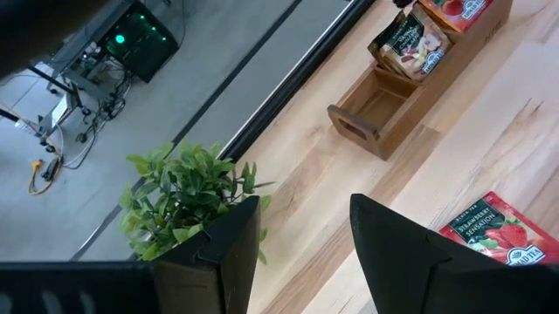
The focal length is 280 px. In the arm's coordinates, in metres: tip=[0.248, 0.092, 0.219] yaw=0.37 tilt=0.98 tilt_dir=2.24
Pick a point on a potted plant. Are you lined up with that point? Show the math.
Potted plant: at (193, 187)
Going straight down, the gripper lands at: (382, 290)
Error right in the picture ~ -0.158 m
Error up in the picture ~ 0.092 m
Picture right, in the arm's axes = (cos(yaw), sin(yaw)) = (cos(0.37), sin(0.37)) = (0.932, 0.362)
Picture up, in the arm's axes = (-sin(yaw), cos(yaw)) = (-0.362, 0.932)
Move = error right * picture right + error up * picture up = -0.158 * (0.932, 0.362) + 0.092 * (-0.362, 0.932) = (-0.181, 0.029) m
Target = tip + move = (0.248, 0.092) + (-0.181, 0.029) = (0.067, 0.121) m
Length of the move = sqrt((-0.181)**2 + 0.029**2) = 0.183 m
Lined up (within 0.02 m)? 0.183 >= 0.02, so no
